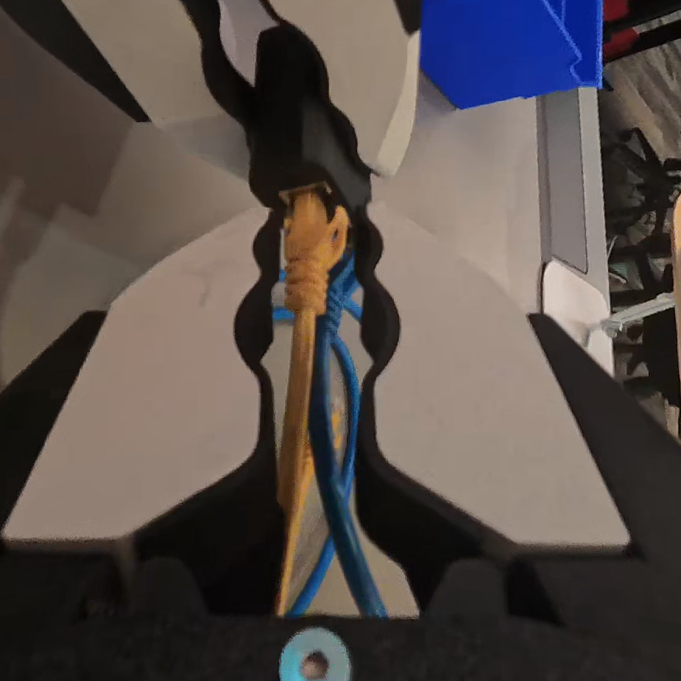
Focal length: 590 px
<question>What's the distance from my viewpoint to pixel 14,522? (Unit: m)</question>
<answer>0.066 m</answer>
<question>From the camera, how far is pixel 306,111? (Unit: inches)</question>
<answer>5.6 in</answer>
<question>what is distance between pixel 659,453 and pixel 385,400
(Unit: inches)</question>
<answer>1.3 in</answer>
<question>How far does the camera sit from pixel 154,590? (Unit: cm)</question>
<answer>6.1 cm</answer>
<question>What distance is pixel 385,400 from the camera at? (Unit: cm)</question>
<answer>8.1 cm</answer>
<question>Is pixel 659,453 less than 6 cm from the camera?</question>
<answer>no</answer>
